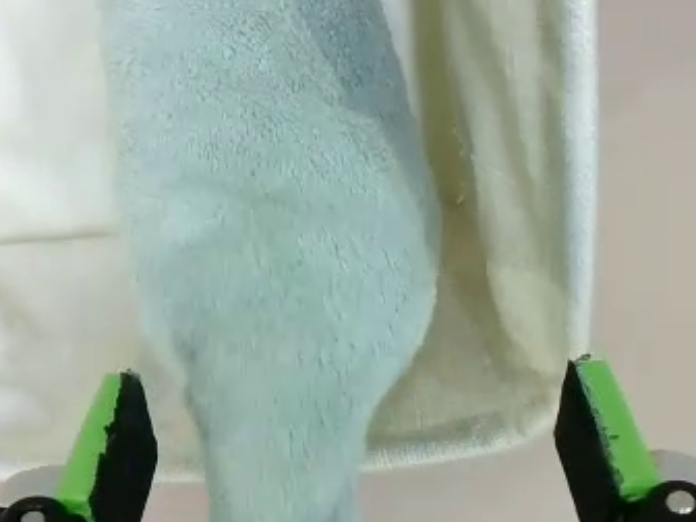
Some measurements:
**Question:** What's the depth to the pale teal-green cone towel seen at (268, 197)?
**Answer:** 16.0 centimeters

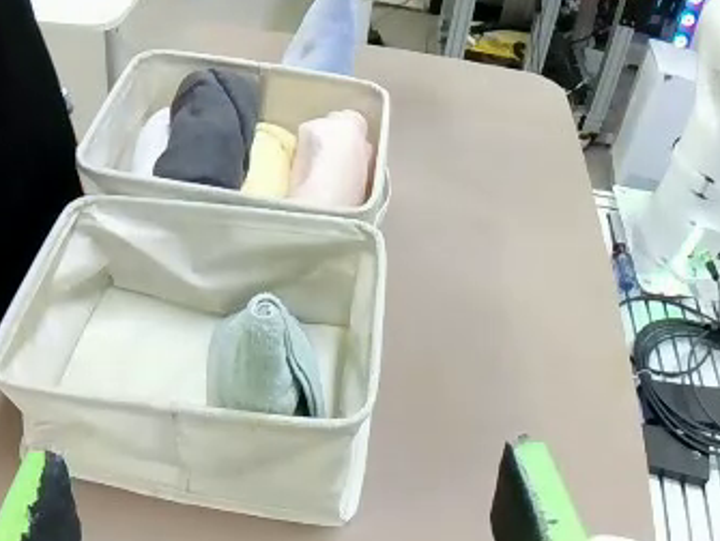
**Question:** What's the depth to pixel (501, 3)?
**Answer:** 285.4 centimeters

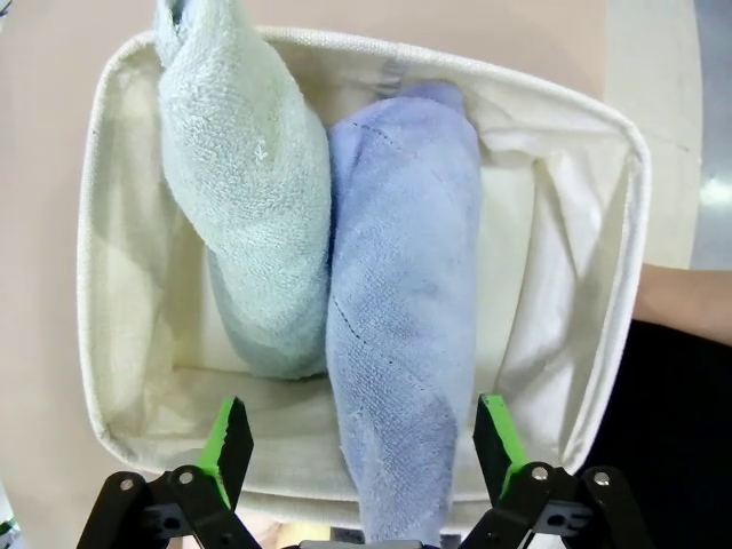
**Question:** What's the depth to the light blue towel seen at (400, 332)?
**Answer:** 16.6 centimeters

